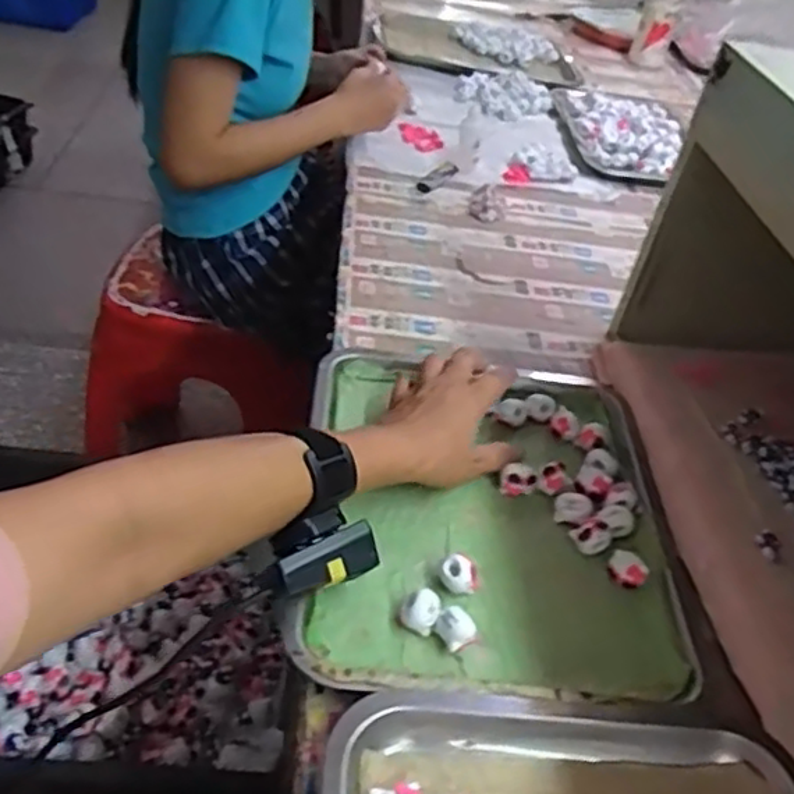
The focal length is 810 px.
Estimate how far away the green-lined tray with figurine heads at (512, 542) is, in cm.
56.8
